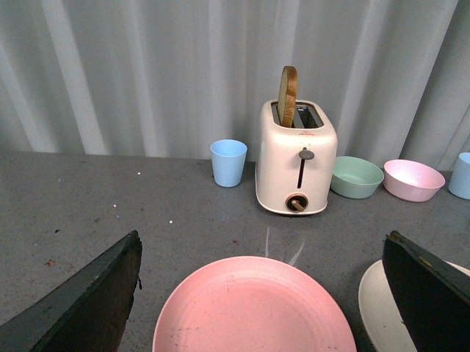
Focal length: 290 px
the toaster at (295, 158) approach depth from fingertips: 36.0 centimetres
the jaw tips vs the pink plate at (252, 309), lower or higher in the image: higher
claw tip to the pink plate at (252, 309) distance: 32.8 centimetres
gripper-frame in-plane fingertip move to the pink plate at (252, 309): right 1.6 centimetres and down 27.6 centimetres
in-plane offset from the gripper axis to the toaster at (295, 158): right 9.2 centimetres and down 14.1 centimetres
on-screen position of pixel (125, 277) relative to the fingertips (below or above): below
